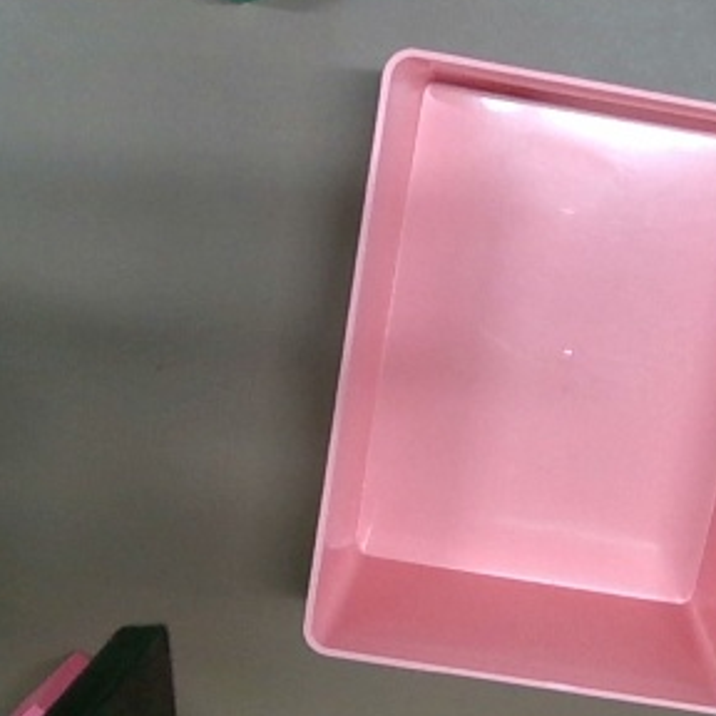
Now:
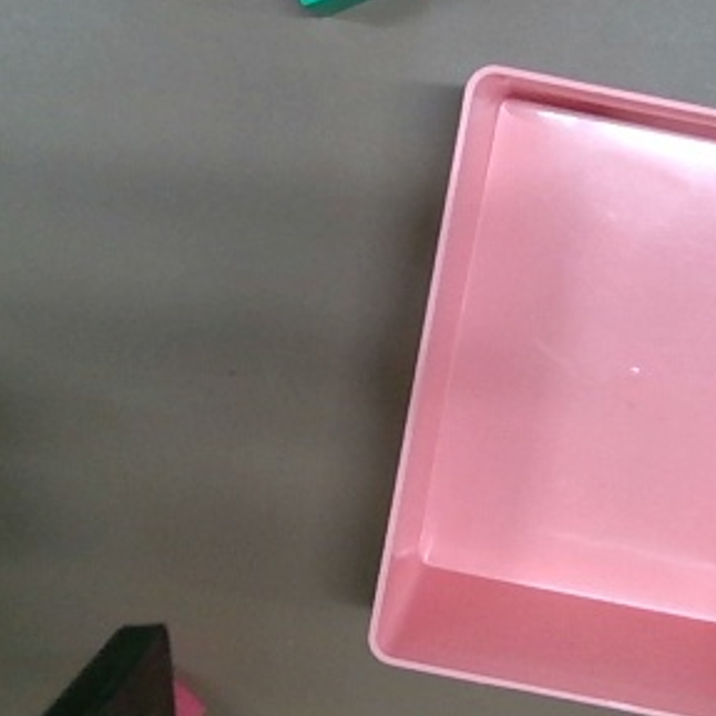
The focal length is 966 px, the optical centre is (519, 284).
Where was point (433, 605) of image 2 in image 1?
[372, 594]
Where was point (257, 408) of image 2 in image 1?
[186, 403]
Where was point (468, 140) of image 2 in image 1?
[388, 125]
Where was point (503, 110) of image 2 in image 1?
[427, 95]
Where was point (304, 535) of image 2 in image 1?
[239, 529]
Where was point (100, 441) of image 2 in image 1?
[26, 441]
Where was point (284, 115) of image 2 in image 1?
[204, 104]
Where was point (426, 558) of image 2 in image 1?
[364, 547]
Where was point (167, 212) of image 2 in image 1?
[87, 205]
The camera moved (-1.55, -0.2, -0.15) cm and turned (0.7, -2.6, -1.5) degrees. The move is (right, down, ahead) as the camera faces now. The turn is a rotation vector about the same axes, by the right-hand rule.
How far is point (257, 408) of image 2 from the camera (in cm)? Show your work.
In image 1: (186, 403)
Lens distortion: small
With the camera's turn undone = (186, 403) rotated by (-0.7, 2.6, 1.5) degrees = (231, 405)
Disparity in x = 231 - 257 = -26 px
Pixels from centre = 231 - 519 = -288 px
Depth = (focal length × move right - pixels from centre × move ahead) / disparity = (966 × (-1.55) - (-288) × (-0.15)) / (-26) = (-1497.3 - 43.2) / (-26) = -1540.5 / (-26) = 59.2 cm
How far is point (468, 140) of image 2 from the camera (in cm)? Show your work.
In image 1: (388, 125)
Lens distortion: small
With the camera's turn undone = (388, 125) rotated by (-0.7, 2.6, 1.5) degrees = (437, 135)
Disparity in x = 437 - 468 = -31 px
Pixels from centre = 437 - 519 = -82 px
Depth = (focal length × move right - pixels from centre × move ahead) / disparity = (966 × (-1.55) - (-82) × (-0.15)) / (-31) = (-1497.3 - 12.3) / (-31) = -1509.6 / (-31) = 48.7 cm
